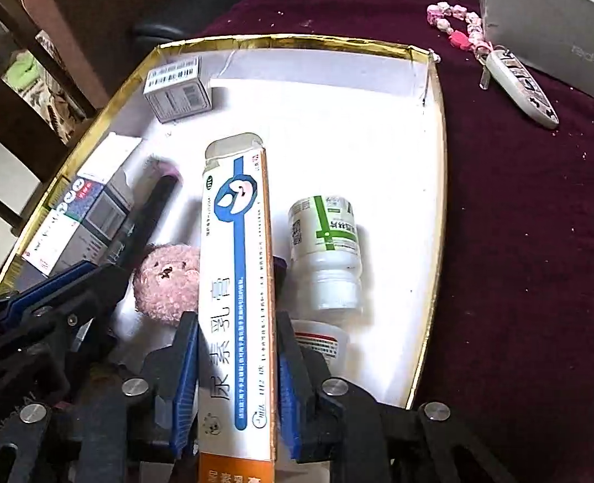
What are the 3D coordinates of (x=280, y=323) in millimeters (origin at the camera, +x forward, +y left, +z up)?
(103, 5, -25)

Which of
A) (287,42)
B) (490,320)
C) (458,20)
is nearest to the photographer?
(490,320)

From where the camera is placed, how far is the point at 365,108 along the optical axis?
22.7 cm

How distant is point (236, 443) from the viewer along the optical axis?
83 millimetres

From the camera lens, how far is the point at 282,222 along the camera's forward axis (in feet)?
0.625

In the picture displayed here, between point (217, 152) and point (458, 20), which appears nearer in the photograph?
point (217, 152)

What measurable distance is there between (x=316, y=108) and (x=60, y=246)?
19.3 centimetres

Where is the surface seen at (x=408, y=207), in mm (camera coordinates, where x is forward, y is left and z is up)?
(186, -64, 19)

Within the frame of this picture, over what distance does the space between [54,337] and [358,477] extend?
0.103 metres

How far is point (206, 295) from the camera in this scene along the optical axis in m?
0.108

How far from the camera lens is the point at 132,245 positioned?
0.176 meters

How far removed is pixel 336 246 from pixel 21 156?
2.609ft

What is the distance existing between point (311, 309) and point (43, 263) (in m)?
0.152

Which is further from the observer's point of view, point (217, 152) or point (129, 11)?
point (129, 11)

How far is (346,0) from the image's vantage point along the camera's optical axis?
0.326m

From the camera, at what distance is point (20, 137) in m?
0.558

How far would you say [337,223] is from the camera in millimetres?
153

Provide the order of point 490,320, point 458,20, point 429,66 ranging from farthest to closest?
point 458,20 > point 429,66 > point 490,320

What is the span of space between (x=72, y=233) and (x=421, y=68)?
251 millimetres

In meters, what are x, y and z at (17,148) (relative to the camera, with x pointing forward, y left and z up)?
(0.561, 0.622, 0.218)

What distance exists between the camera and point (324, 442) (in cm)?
6.7

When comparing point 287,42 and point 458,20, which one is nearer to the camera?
point 287,42

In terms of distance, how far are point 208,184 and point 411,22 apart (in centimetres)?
30.4
